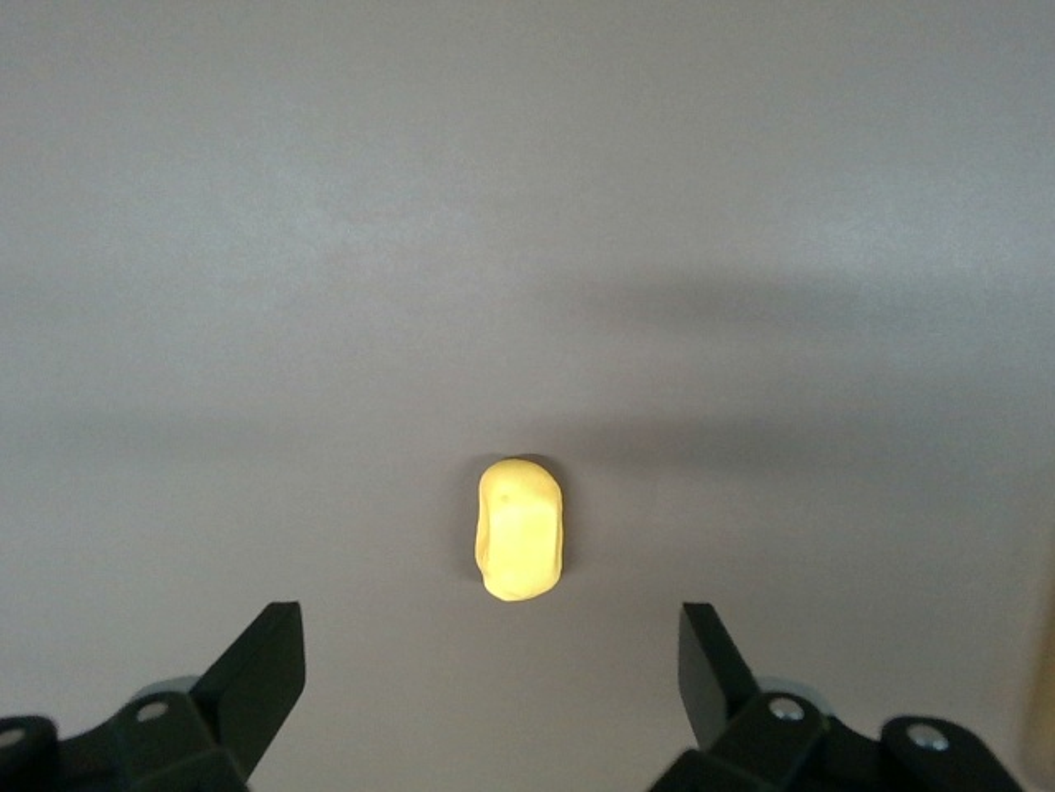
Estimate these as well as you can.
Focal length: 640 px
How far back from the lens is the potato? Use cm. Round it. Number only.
38

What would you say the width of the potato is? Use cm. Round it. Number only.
5

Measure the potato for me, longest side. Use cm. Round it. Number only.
9

